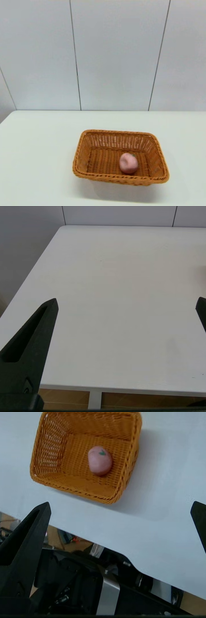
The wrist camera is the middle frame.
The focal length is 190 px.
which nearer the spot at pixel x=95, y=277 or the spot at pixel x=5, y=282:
the spot at pixel x=95, y=277
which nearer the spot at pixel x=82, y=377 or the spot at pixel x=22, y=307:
the spot at pixel x=82, y=377
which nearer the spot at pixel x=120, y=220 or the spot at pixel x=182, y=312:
the spot at pixel x=182, y=312
